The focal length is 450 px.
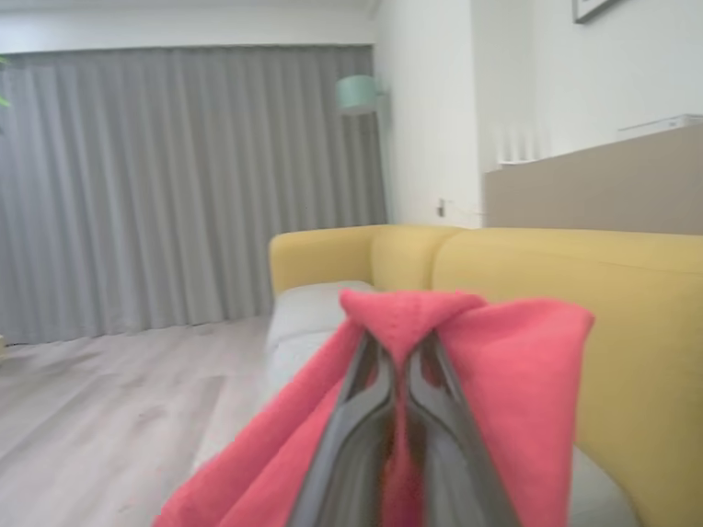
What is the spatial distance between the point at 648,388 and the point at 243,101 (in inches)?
142.13

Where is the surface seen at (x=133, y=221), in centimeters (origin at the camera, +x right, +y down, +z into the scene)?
(-165.6, -31.9, 362.2)

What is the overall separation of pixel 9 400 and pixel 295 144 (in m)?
2.51

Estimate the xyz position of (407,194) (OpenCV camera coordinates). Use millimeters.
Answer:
(385, -471, 3093)

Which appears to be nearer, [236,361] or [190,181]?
[236,361]

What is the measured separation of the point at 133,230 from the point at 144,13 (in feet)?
5.22

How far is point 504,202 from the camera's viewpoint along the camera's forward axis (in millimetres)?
1725

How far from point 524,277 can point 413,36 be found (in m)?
2.14

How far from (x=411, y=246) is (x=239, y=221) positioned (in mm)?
2159

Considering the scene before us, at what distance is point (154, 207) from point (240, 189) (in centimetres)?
66.2

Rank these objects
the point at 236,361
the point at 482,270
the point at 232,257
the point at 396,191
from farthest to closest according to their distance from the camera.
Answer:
the point at 232,257 → the point at 396,191 → the point at 236,361 → the point at 482,270

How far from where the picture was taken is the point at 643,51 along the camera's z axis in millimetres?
1289

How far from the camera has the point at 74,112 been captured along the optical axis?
3520 millimetres

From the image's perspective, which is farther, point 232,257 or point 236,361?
point 232,257

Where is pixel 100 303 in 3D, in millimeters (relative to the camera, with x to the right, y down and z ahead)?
(-1930, 318, 3632)

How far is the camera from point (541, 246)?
0.99m

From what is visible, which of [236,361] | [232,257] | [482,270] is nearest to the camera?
[482,270]

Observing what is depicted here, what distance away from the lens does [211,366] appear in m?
2.53

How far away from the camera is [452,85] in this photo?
2096mm

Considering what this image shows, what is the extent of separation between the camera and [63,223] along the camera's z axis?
11.687 feet

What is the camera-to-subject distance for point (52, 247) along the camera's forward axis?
11.690 ft

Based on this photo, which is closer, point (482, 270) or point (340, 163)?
point (482, 270)

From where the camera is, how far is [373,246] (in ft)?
9.32
